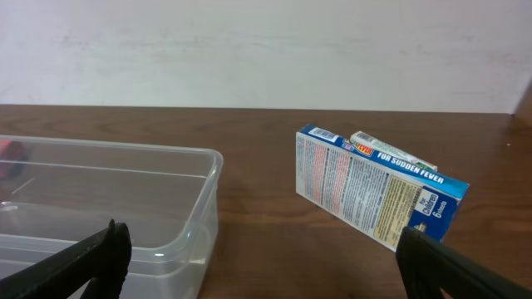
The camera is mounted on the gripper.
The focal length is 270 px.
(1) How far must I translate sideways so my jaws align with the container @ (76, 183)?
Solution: 229 mm to the left
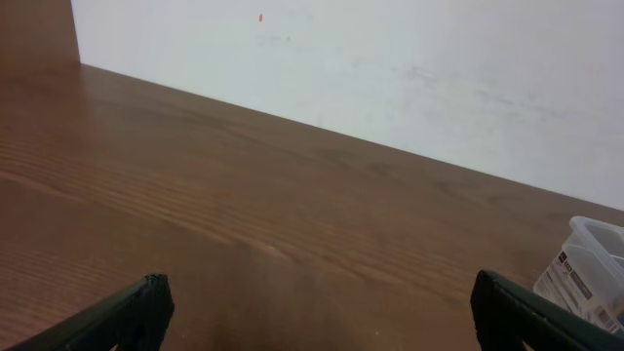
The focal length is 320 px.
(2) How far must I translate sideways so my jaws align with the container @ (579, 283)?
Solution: 253 mm to the right
